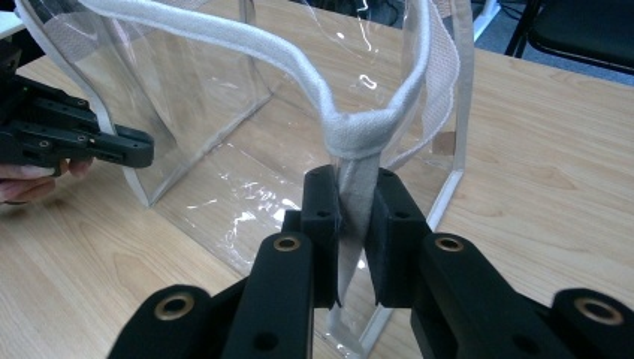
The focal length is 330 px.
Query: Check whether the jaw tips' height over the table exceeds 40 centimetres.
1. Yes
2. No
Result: 2.
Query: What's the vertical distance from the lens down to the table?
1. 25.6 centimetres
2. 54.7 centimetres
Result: 1.
